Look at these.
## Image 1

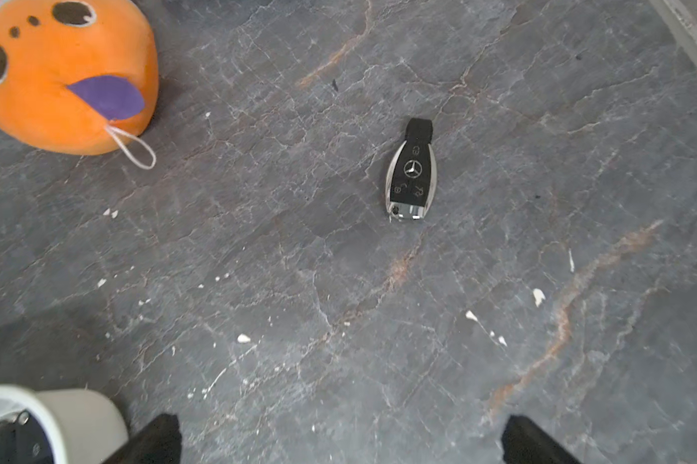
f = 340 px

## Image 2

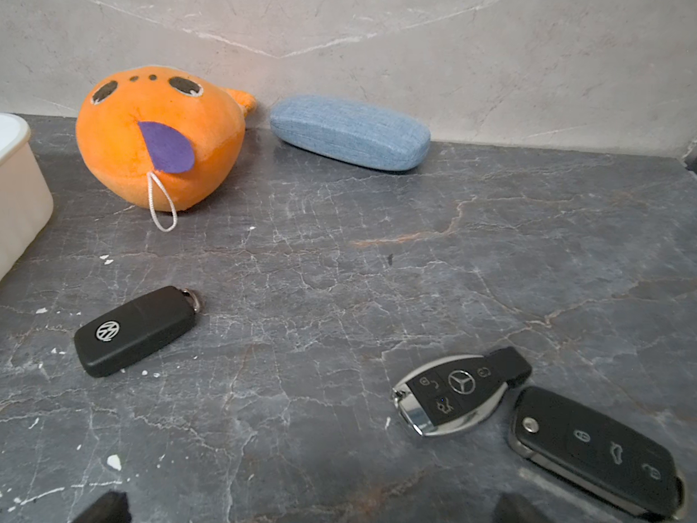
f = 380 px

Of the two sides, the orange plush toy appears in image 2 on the left.
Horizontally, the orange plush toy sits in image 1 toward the left.
